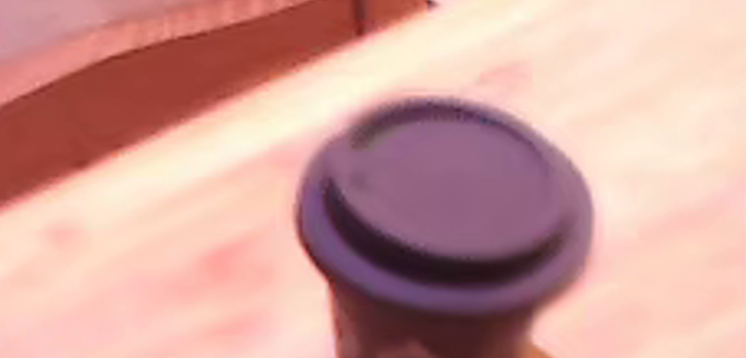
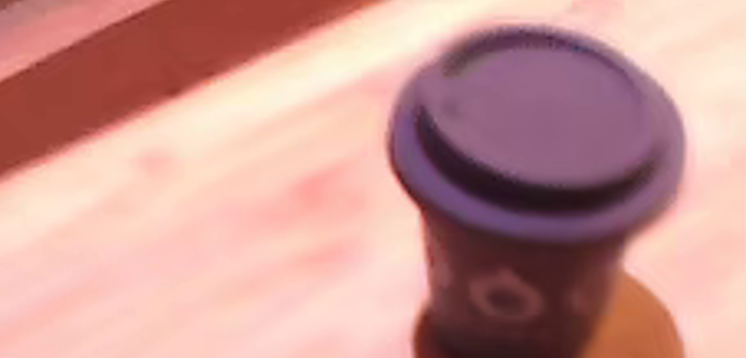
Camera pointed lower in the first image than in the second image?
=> no
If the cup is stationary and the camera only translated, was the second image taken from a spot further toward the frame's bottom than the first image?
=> yes
